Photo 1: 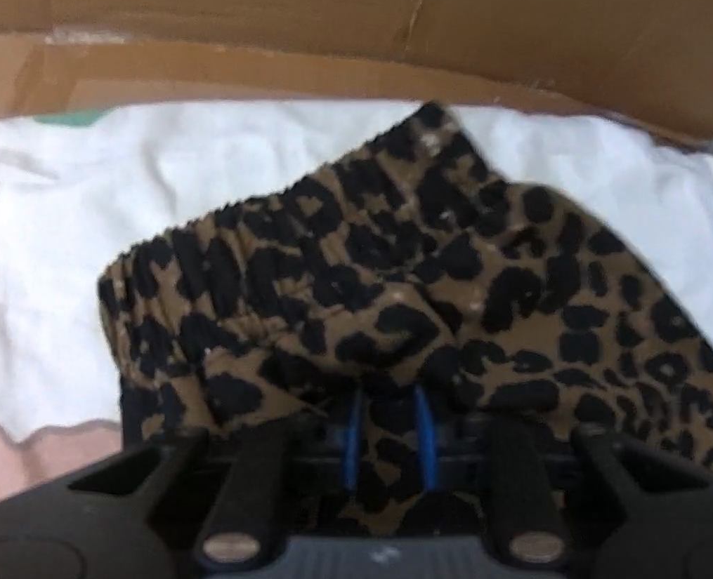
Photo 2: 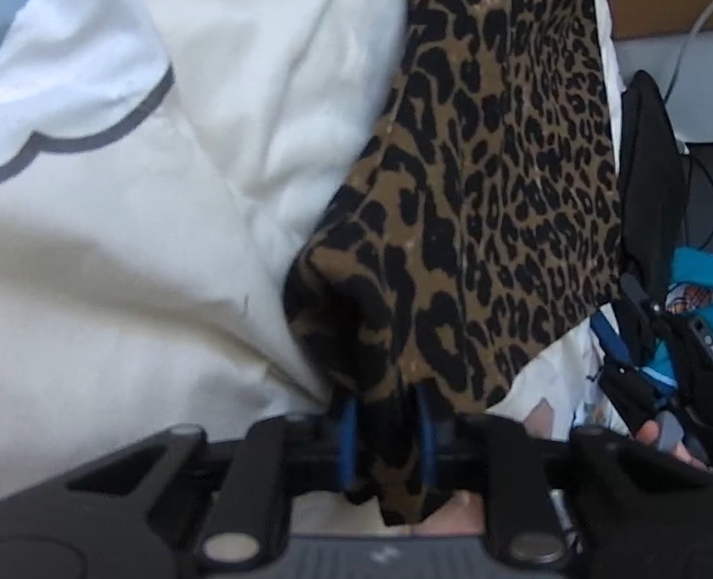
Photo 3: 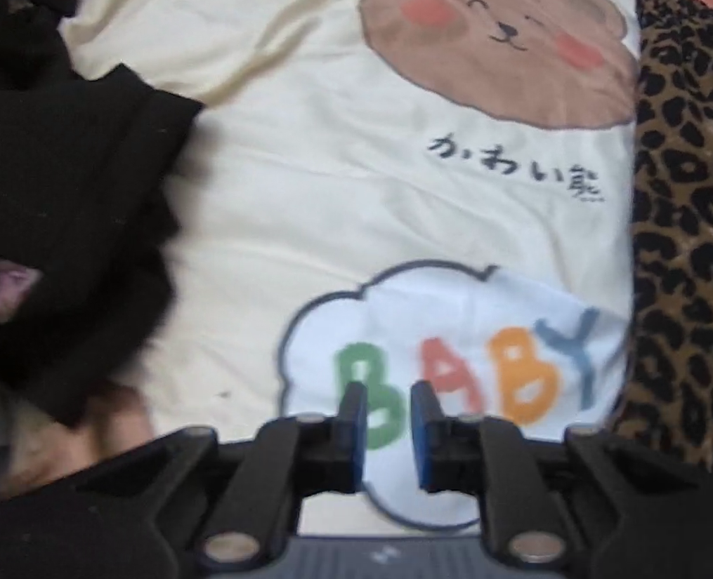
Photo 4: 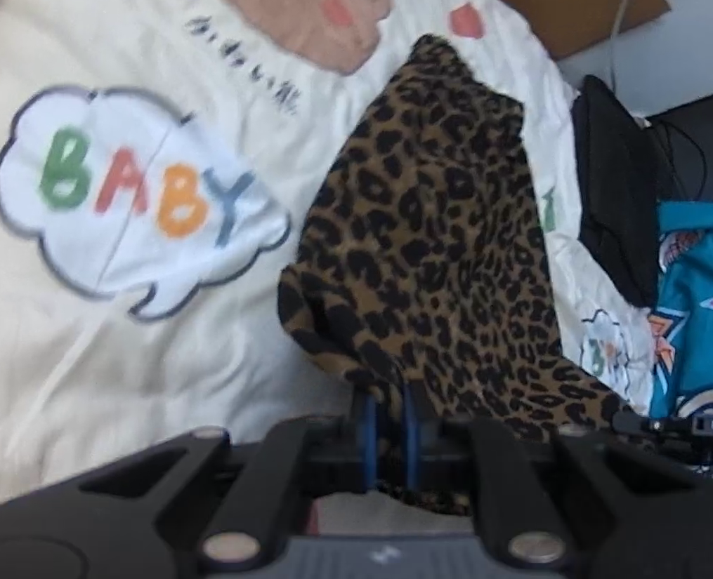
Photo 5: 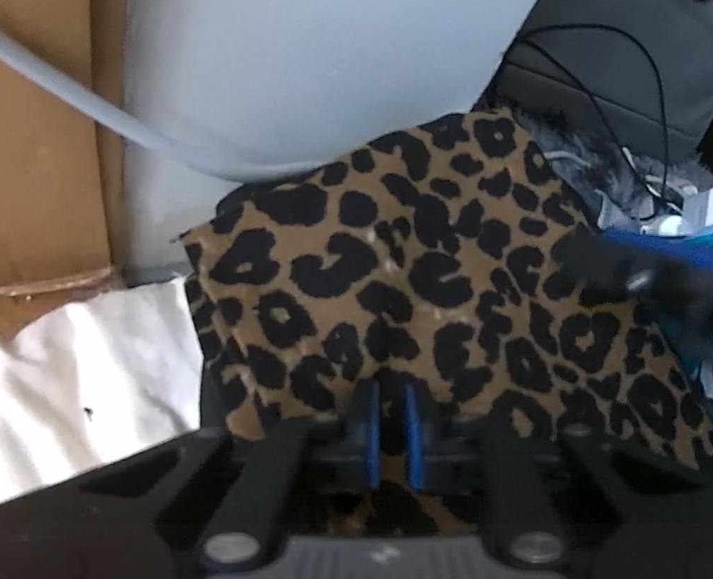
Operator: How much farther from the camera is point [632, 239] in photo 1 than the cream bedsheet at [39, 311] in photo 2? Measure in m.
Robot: 0.133
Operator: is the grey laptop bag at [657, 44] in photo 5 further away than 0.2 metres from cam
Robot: yes
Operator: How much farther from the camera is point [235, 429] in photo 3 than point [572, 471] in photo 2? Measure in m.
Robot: 0.130
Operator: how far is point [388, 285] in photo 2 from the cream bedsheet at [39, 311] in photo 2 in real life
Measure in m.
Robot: 0.091
